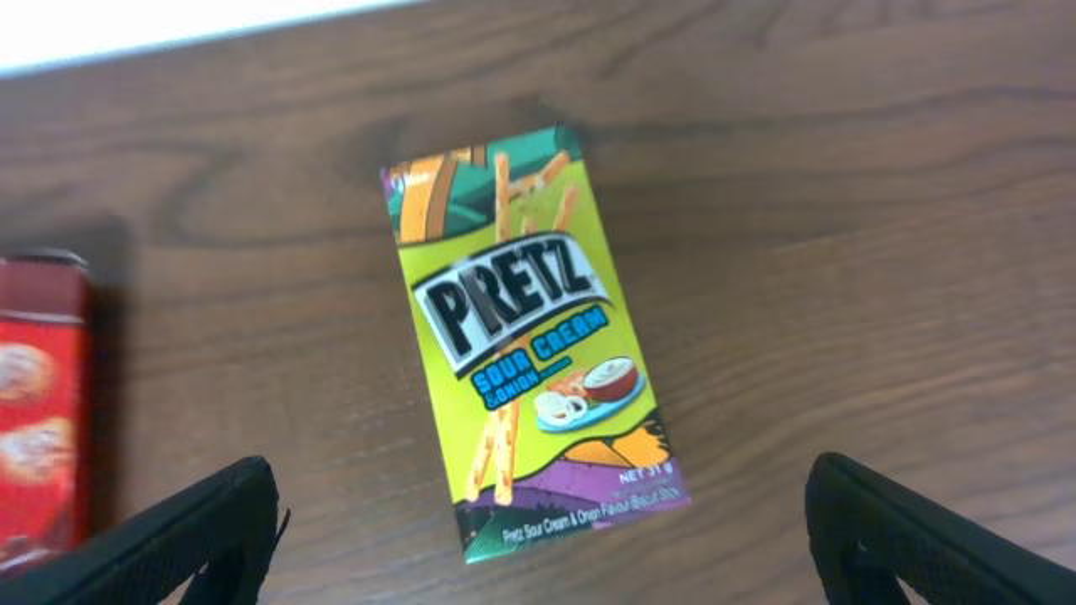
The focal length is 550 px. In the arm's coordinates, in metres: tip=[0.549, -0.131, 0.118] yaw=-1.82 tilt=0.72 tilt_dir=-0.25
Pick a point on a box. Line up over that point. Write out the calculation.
Box: pixel (562, 464)
Going straight down, the gripper lands at: (532, 481)
Offset right in the picture ≈ 0.010 m
Offset up in the picture ≈ 0.006 m
Picture right, in the arm's axes = (cos(yaw), sin(yaw)) = (cos(-1.82), sin(-1.82)) = (-0.247, -0.969)
Picture up, in the arm's axes = (-sin(yaw), cos(yaw)) = (0.969, -0.247)
Move = offset right × picture right + offset up × picture up = 0.010 × (-0.247, -0.969) + 0.006 × (0.969, -0.247) = (0.003, -0.011) m
Goal = tip + move = (0.549, -0.131) + (0.003, -0.011) = (0.552, -0.142) m
Distance to move = √(0.003² + (-0.011)²) = 0.011 m
Lined up before the move (within 0.02 m)? 0.011 < 0.02, so yes
